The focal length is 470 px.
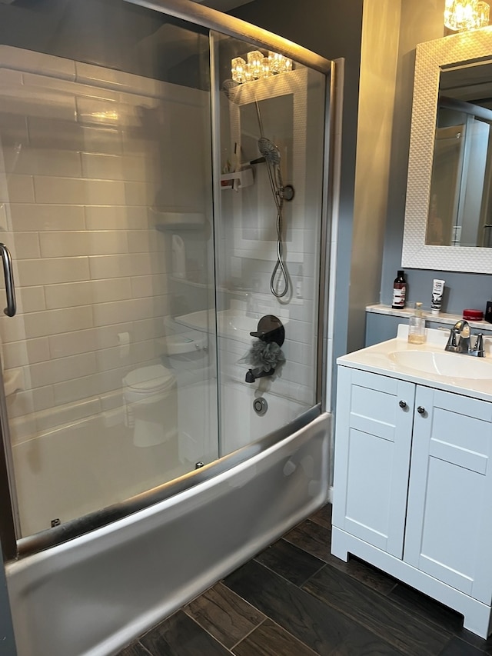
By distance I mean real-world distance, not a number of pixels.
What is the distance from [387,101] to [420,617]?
2.10 meters

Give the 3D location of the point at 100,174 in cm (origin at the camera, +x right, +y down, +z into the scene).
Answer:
(-67, -70, 217)

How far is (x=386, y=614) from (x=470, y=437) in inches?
29.4

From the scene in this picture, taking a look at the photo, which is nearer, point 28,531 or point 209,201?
point 28,531

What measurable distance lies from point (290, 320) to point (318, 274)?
0.28 metres

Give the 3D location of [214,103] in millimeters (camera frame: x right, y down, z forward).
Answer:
(-152, -1068, 2252)

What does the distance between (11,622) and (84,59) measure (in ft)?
6.78

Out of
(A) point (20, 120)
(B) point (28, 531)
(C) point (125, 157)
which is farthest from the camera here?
(C) point (125, 157)

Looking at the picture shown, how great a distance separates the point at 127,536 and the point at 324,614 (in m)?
0.79

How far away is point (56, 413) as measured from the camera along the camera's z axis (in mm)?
2139

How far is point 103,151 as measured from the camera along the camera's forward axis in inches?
84.8

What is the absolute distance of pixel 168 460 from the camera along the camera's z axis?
2289mm

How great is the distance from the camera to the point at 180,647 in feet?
5.23

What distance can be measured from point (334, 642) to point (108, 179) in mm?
2082

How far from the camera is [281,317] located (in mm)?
2428

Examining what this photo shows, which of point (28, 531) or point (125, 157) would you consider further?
point (125, 157)

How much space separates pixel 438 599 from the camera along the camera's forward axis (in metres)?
1.71

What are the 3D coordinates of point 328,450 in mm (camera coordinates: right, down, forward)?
(416, 615, 2383)

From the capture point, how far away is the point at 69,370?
2188 millimetres

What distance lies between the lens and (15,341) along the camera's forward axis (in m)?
2.00

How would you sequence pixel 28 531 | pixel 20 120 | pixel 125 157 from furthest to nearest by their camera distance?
pixel 125 157
pixel 20 120
pixel 28 531

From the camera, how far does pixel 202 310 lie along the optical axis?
8.26 ft
